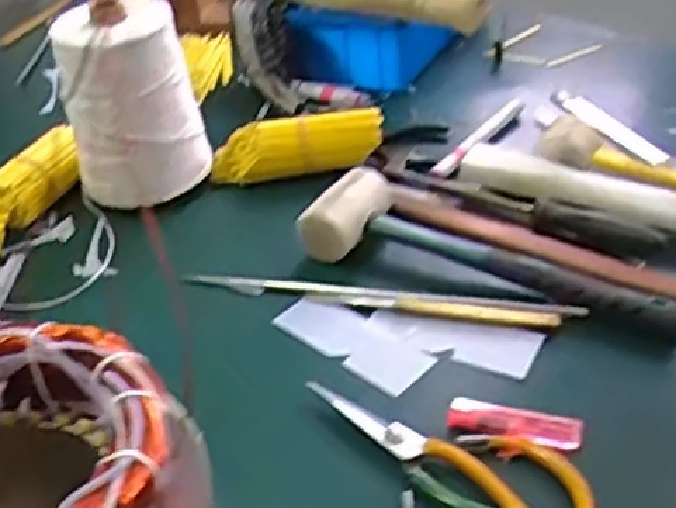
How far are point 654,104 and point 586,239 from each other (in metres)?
0.307

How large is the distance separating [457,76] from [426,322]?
1.468 feet

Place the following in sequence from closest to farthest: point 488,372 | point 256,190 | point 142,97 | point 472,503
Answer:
point 472,503 → point 488,372 → point 142,97 → point 256,190

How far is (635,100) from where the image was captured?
2.961ft

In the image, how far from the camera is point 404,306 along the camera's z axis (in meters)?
0.629

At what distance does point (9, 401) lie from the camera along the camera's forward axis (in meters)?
0.361

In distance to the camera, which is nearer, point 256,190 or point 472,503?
point 472,503

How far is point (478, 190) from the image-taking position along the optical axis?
28.68 inches

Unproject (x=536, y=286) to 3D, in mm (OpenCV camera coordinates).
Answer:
(142, 23, 621)

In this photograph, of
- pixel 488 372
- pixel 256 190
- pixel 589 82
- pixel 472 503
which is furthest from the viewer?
pixel 589 82

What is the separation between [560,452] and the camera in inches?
20.19

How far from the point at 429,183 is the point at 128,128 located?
0.865ft

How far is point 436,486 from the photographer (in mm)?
498

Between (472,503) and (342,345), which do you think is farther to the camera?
(342,345)

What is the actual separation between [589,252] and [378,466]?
248 mm

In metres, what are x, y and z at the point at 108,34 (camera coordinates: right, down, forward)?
(-0.187, -0.179, 0.700)

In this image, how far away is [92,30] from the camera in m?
0.703

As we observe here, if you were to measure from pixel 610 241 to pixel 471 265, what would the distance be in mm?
109

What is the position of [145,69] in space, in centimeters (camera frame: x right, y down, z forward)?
(-15.9, -15.2, 70.7)

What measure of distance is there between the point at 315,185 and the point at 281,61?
21.6cm

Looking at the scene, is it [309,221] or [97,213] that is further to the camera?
[97,213]

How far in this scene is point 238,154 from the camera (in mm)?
785

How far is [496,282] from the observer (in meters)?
0.639
